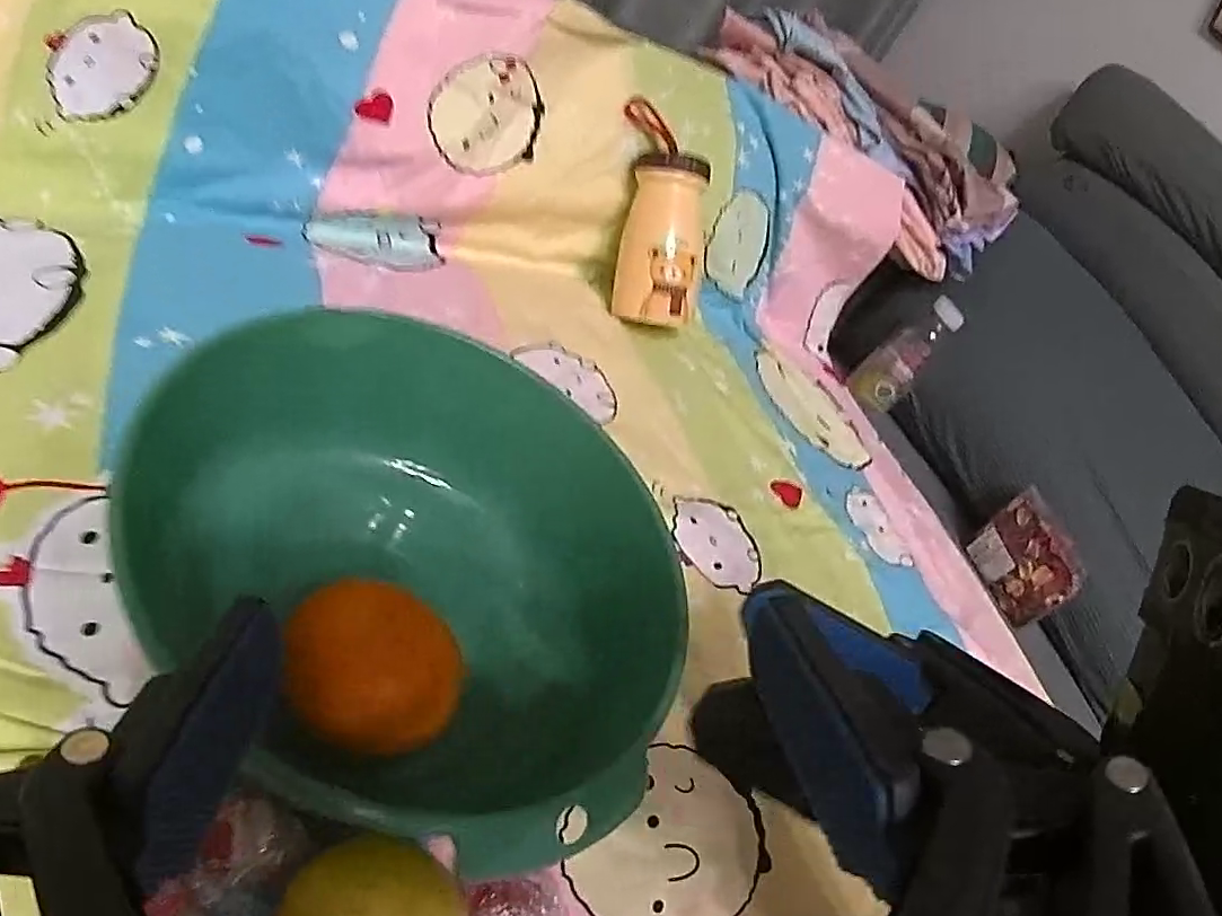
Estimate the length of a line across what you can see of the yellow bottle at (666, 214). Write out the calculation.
Actual span ≈ 6.1 cm
Edges: (626, 211), (702, 218)
Span in the image = √((702 − 626)² + (218 − 211)²) = 76 px
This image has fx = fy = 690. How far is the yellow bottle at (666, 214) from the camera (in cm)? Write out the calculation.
Distance = focal length × actual span ÷ span in the image = 690 × 6.1 ÷ 76 = 55.4 cm
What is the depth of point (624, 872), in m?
0.232
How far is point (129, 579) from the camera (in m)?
0.163
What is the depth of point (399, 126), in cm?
44.5
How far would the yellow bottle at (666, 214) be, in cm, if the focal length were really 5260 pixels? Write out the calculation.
Distance = focal length × actual span ÷ span in the image = 5260 × 6.1 ÷ 76 = 422.2 cm
